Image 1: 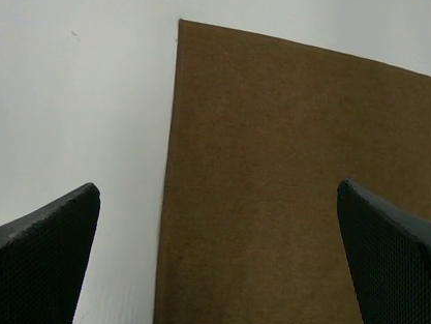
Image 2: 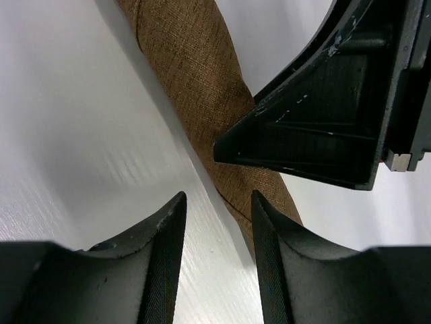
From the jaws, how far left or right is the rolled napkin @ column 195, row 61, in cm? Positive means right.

-1.2

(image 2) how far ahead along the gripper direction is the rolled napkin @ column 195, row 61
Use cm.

5.8

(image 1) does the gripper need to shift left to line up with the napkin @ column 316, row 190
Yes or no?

No

